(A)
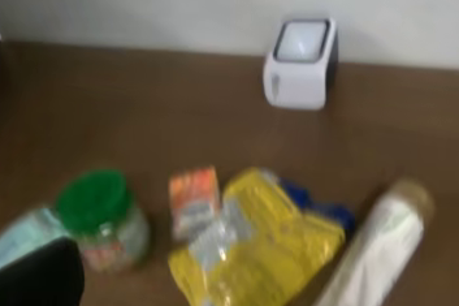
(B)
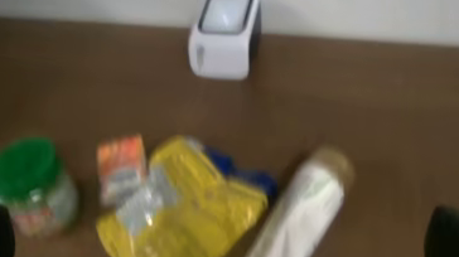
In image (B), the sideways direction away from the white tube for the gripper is left.
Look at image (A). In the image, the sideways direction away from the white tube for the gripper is left.
